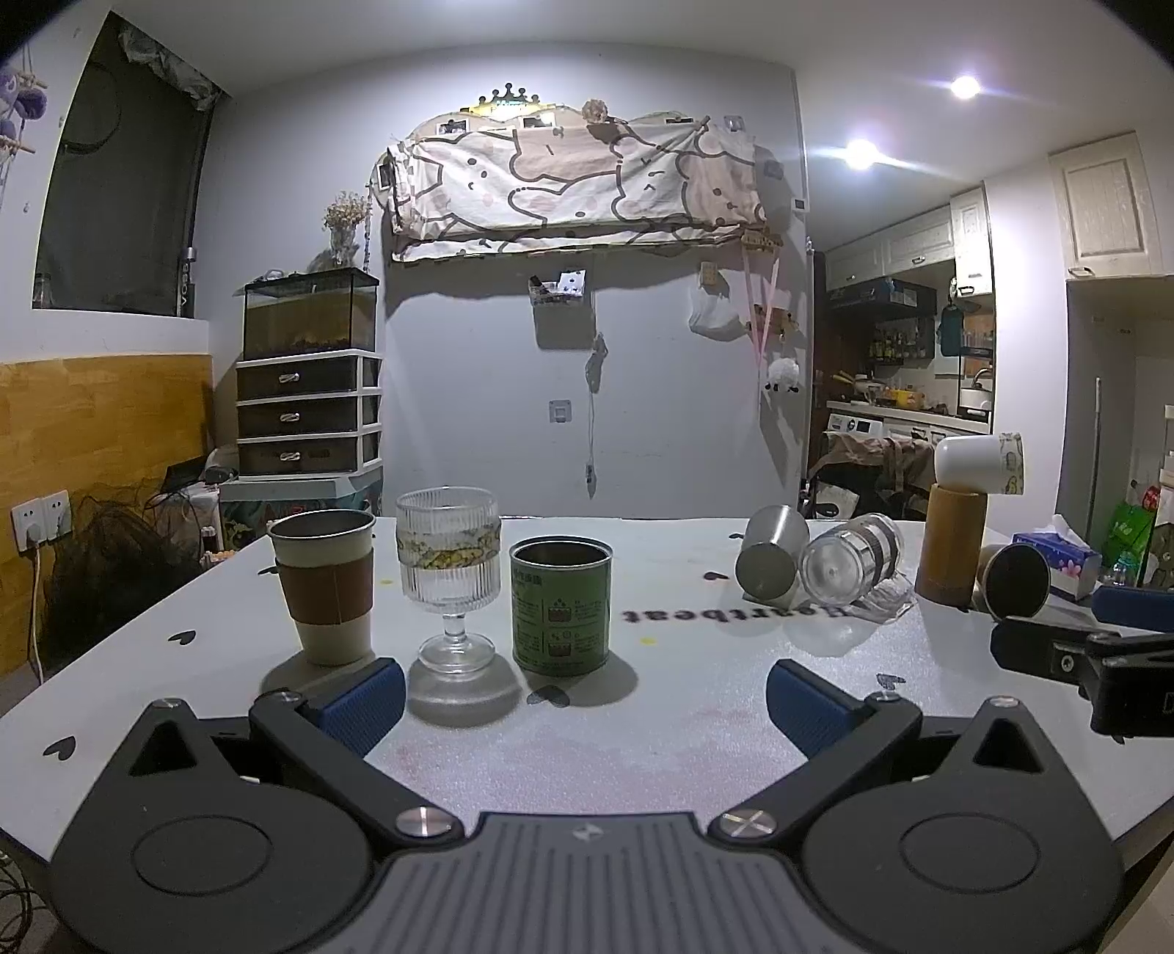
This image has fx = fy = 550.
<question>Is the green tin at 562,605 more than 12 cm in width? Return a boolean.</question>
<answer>false</answer>
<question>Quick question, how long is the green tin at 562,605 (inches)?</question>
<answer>4.1 in</answer>
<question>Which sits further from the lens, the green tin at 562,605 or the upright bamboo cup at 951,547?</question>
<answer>the upright bamboo cup</answer>
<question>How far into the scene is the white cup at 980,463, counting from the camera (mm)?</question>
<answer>430 mm</answer>
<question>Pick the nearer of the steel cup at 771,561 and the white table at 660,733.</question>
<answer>the white table</answer>
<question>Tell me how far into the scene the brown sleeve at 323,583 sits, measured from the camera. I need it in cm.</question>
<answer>33.6 cm</answer>
